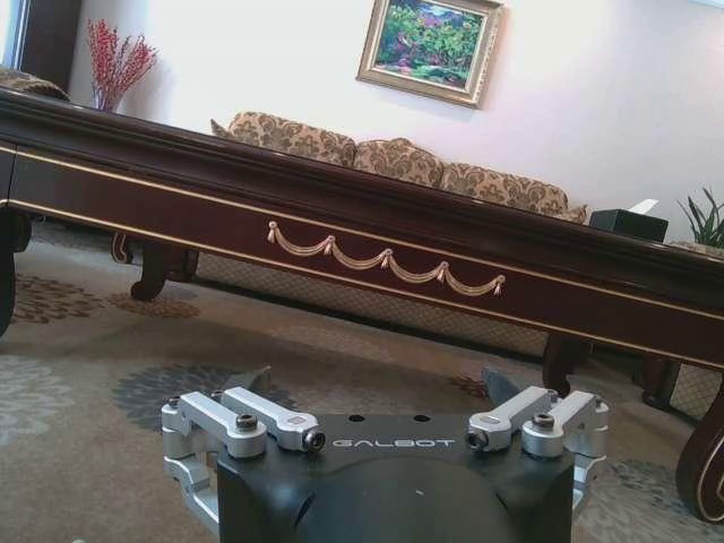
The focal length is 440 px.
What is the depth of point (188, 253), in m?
1.971
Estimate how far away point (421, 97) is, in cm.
281.7
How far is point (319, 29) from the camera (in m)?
2.782
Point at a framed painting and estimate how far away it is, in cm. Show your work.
Location: (428, 48)
Endpoints: (369, 27), (490, 56)
Size in pixels = sqrt((490 - 369)**2 + (56 - 27)**2) = 124 px
Actual size ~ 78.2 cm
Distance = focal length * actual size / size in pixels = 440 * 78.2 / 124 = 277.5 cm
